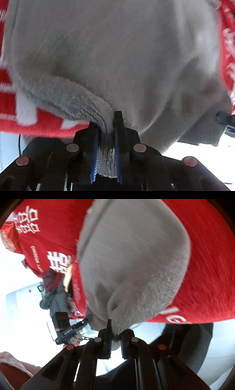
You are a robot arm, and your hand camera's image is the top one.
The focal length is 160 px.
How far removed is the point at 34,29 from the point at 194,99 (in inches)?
8.30

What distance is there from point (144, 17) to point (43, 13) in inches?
4.10

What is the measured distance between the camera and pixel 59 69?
124 millimetres

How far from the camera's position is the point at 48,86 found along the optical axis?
112mm

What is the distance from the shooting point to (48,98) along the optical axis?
0.114 m

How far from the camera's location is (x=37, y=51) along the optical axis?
112mm

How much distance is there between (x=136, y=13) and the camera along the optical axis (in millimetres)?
152

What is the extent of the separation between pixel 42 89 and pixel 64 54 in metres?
0.036

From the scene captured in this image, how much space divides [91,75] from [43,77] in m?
0.043

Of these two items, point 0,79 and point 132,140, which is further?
point 0,79

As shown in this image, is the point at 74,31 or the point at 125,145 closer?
the point at 125,145

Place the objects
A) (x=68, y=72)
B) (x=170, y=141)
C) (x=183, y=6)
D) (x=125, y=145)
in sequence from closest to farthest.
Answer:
(x=125, y=145) < (x=68, y=72) < (x=170, y=141) < (x=183, y=6)

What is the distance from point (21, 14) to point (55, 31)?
0.104 ft

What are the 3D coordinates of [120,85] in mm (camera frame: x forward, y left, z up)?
(157, -2, 10)

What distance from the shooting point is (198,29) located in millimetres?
232

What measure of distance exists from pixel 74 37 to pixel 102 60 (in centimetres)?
3.4

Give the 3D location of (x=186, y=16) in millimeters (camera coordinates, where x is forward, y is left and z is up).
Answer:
(206, -105, 112)

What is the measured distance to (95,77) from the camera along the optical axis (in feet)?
0.464

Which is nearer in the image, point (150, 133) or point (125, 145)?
point (125, 145)

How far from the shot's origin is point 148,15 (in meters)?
0.162

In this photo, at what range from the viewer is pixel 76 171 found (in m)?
0.071

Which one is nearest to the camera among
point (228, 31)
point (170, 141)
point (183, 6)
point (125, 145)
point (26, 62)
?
point (125, 145)

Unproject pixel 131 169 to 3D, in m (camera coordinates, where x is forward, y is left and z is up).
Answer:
(0.074, -0.007, -0.036)
